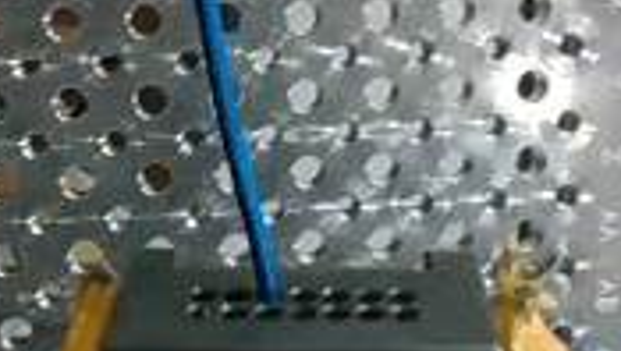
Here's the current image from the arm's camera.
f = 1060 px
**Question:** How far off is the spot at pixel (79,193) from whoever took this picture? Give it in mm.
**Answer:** 278 millimeters from the camera.

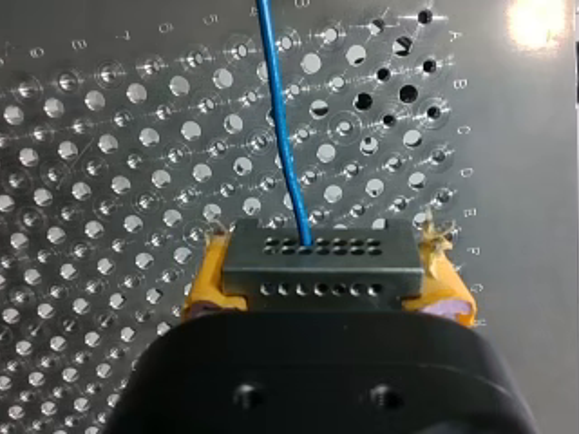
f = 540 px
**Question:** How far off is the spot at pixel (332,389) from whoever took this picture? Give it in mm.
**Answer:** 73 millimeters from the camera.

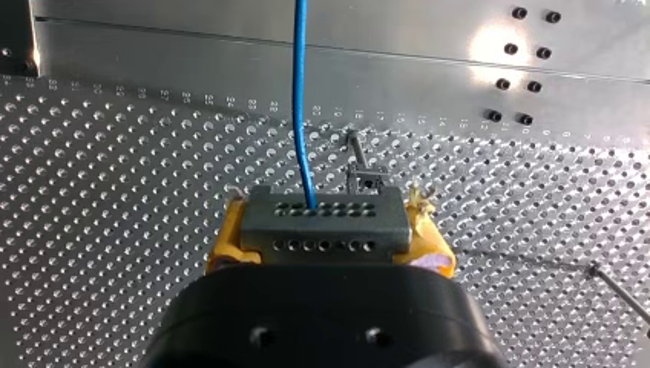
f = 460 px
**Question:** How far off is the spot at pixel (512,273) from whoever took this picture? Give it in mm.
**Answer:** 501 millimeters from the camera.

